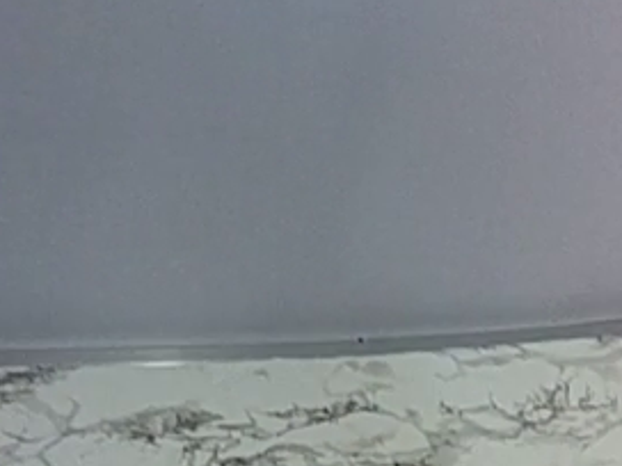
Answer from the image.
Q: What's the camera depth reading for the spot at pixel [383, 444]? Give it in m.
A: 0.649 m
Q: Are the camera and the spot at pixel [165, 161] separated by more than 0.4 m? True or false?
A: true
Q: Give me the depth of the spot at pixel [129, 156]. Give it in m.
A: 0.583 m
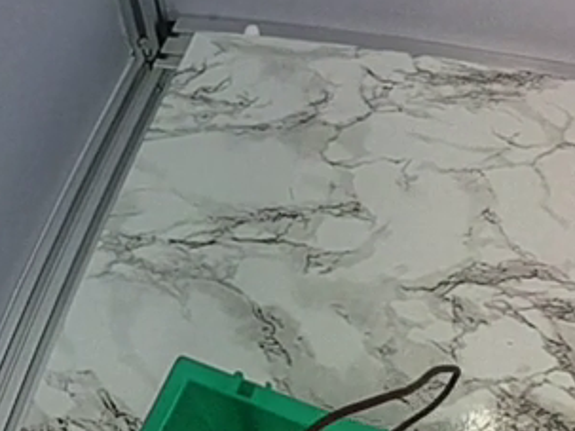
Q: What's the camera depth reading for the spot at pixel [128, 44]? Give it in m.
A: 0.552 m
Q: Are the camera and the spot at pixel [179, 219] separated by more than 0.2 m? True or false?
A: true
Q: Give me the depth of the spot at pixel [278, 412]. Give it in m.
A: 0.264 m
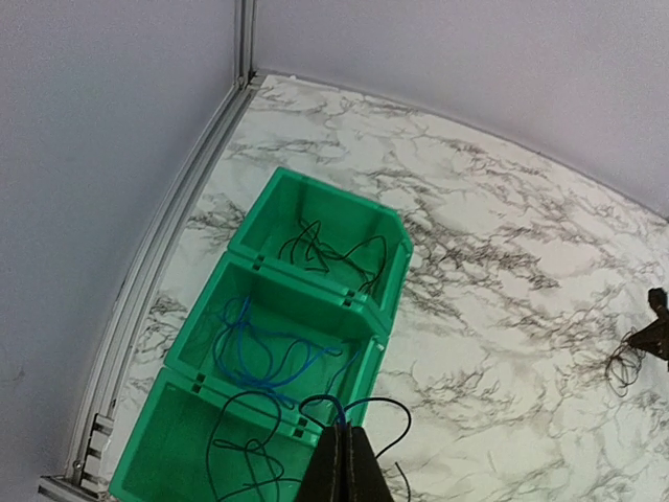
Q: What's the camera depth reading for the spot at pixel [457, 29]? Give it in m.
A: 0.491 m
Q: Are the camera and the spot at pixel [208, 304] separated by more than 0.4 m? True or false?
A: false
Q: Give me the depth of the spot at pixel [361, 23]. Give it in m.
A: 0.514 m
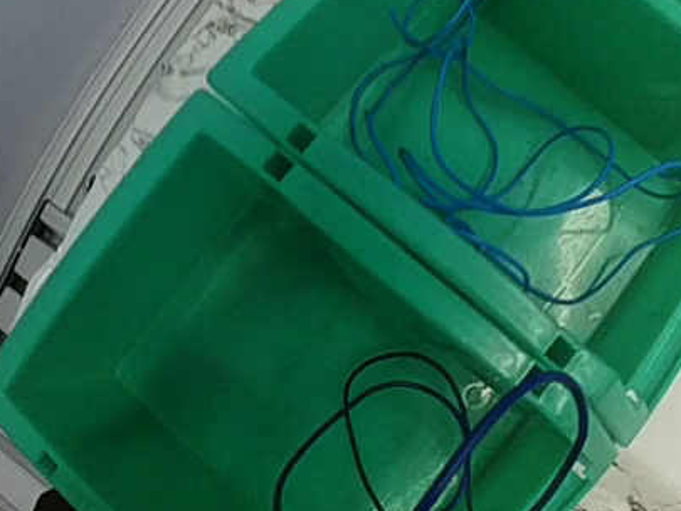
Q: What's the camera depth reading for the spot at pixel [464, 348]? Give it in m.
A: 0.142 m
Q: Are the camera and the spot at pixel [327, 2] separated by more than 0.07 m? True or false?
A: true
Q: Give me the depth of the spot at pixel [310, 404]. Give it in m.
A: 0.220 m
